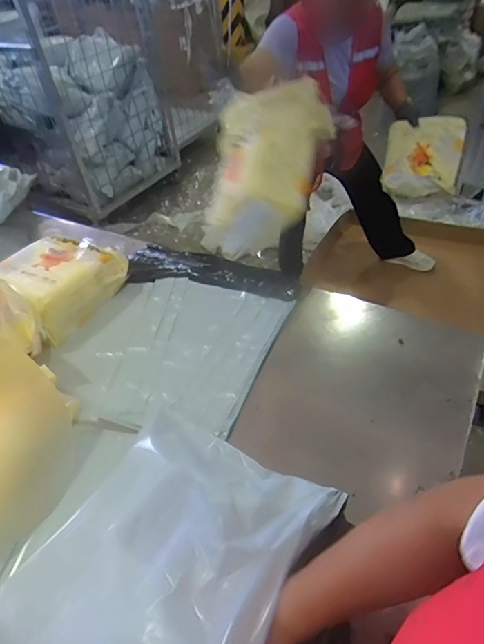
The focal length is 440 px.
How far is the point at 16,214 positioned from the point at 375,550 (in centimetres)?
150.7

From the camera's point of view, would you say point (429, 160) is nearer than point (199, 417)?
No

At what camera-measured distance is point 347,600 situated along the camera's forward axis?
0.42 m

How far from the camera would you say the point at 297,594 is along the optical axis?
1.427 feet

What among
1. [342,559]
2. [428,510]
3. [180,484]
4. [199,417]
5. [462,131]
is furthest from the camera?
[462,131]

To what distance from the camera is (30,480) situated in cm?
68.3

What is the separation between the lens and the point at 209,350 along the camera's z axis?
90.3 centimetres

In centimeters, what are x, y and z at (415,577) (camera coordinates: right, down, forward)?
(15.9, 23.4, 39.8)

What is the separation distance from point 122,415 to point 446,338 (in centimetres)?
66.6

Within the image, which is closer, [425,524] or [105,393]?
[425,524]

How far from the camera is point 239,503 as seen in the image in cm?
52.4

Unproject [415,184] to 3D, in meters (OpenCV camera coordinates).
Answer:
(0.613, -0.486, 1.555)

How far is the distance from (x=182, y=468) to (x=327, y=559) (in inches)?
8.40

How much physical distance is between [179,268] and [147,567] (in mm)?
755

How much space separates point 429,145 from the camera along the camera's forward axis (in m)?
1.49

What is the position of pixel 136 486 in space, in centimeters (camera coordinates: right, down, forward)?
(-13.4, 21.0, 55.1)

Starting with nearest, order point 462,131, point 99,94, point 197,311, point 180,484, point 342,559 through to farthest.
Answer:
point 342,559
point 180,484
point 197,311
point 462,131
point 99,94

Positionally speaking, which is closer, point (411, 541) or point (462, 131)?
point (411, 541)

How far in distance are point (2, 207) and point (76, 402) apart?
33.37 inches

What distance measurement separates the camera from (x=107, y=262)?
0.97 metres

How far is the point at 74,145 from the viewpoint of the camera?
8.258 feet

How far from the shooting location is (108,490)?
55.9 cm

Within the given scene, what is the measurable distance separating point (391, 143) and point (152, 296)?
1.03 m
